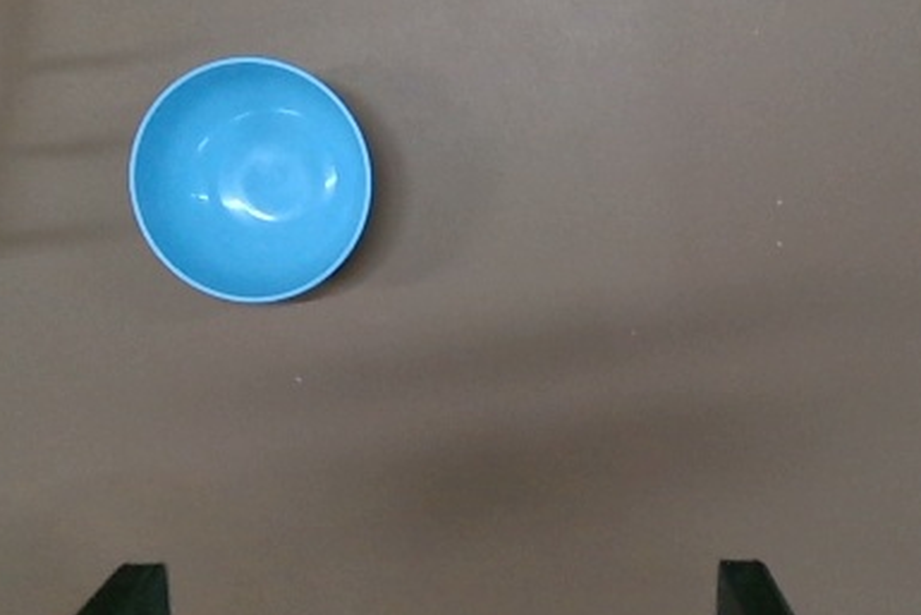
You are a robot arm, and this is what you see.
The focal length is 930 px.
* **TCP approach distance the blue bowl @ x=249, y=161 (m):** 0.393
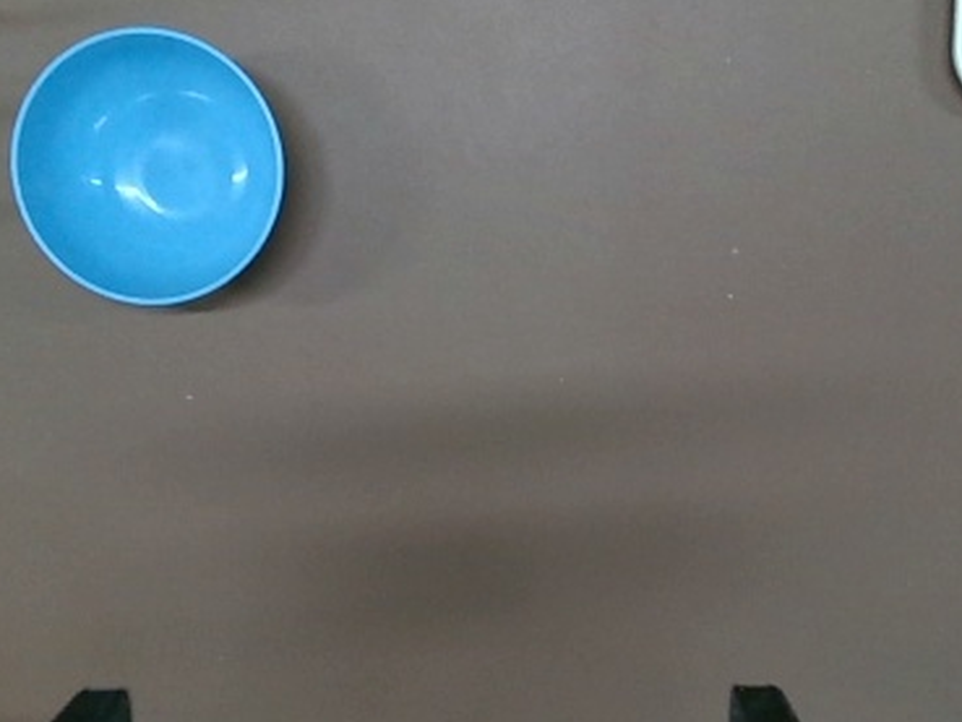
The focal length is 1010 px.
* **TCP approach distance the blue bowl @ x=144, y=157 (m):** 0.381
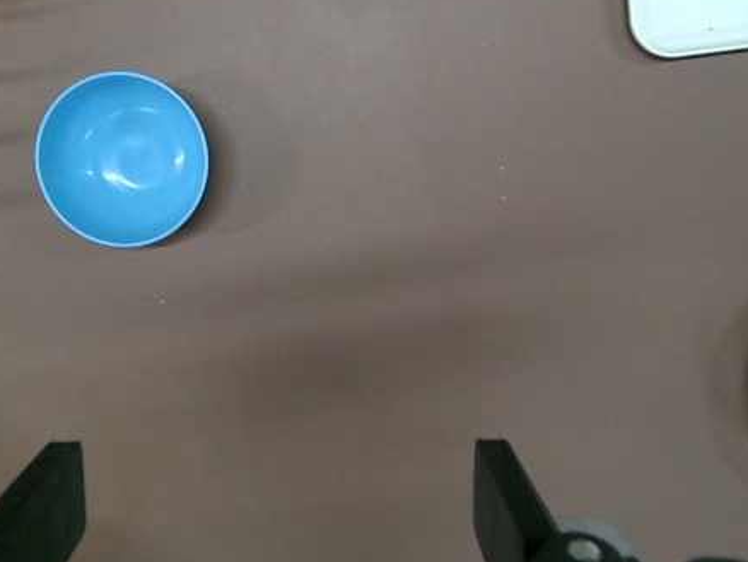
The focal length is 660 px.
* **TCP approach distance the blue bowl @ x=122, y=146 (m):** 0.390
